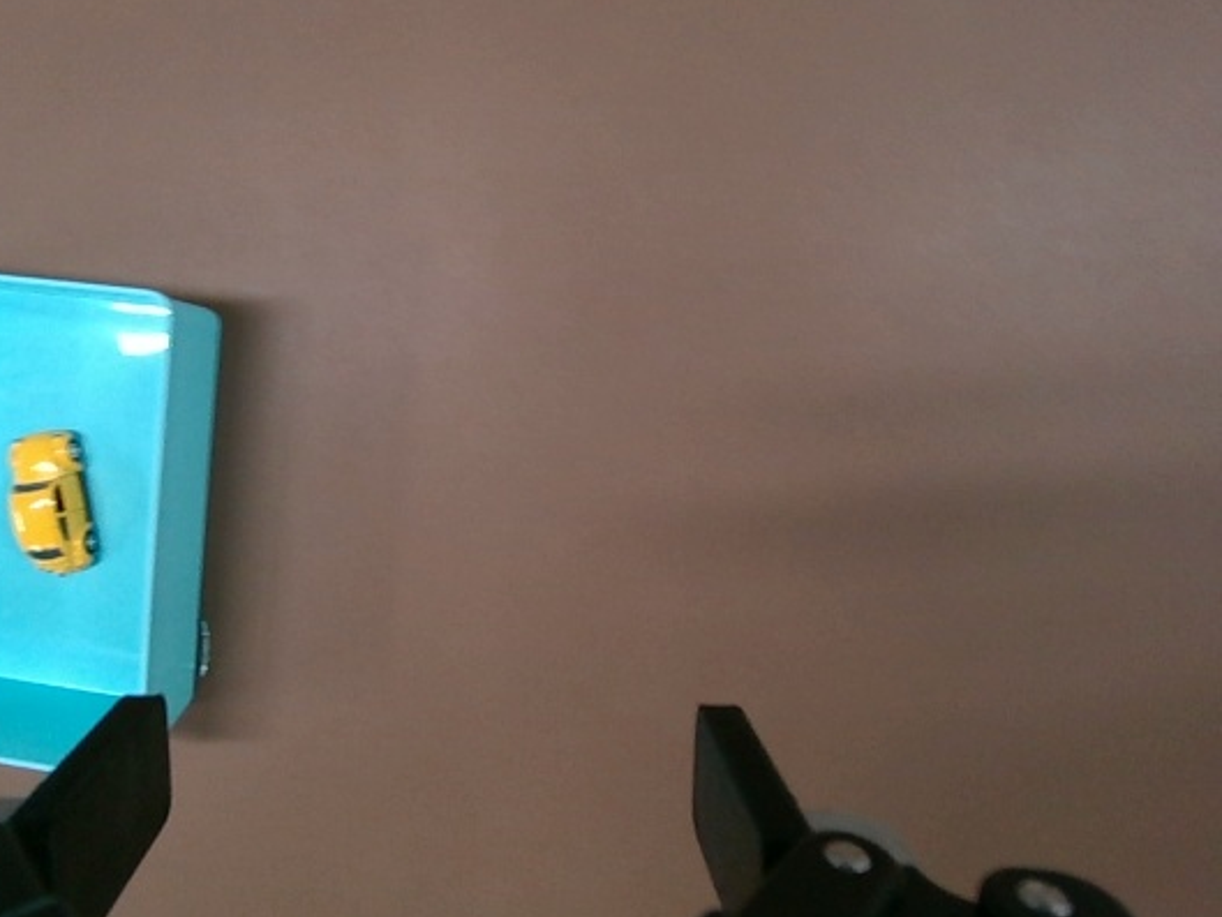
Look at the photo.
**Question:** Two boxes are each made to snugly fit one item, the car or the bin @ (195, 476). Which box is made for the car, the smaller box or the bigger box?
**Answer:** the smaller box

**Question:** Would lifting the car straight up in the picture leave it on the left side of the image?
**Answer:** yes

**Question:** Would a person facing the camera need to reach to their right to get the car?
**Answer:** yes

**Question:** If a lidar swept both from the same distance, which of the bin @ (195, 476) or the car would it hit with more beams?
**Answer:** the bin

